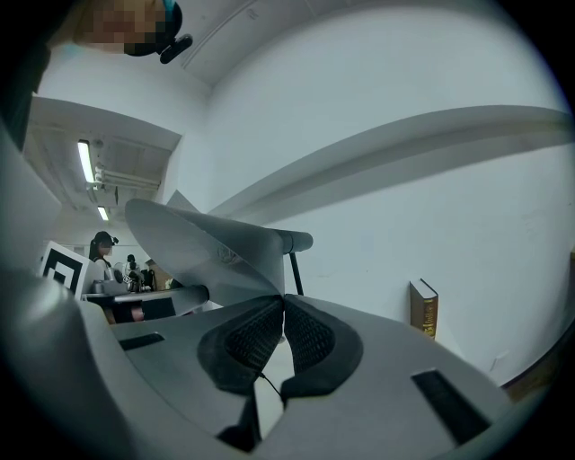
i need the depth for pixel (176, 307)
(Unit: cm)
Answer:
About 9.6 cm
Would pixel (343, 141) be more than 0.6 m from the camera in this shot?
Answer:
Nope
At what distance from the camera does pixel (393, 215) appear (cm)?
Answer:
About 42.8 cm
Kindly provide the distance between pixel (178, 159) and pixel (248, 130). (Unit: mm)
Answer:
About 552 mm
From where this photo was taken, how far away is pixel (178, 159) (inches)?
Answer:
About 28.4 in
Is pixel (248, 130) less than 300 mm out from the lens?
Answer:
Nope
